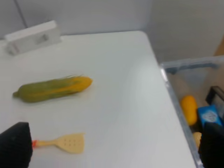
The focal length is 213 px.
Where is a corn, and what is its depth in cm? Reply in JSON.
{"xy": [52, 88], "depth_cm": 54.7}
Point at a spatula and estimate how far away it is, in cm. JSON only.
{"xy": [64, 142], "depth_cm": 50.1}
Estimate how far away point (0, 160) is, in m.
0.089
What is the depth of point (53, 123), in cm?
53.3
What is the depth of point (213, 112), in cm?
75.3
